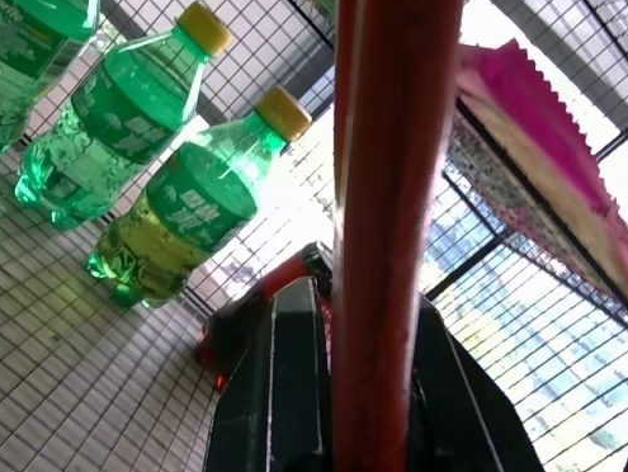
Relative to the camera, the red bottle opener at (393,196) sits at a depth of 0.049 meters.
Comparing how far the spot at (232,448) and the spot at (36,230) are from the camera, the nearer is the spot at (232,448).
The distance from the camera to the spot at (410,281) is 0.052 meters.
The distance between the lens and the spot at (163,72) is 0.284 meters.
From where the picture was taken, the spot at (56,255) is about 0.296 meters away.
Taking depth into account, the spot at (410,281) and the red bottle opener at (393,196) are 0.010 meters apart.
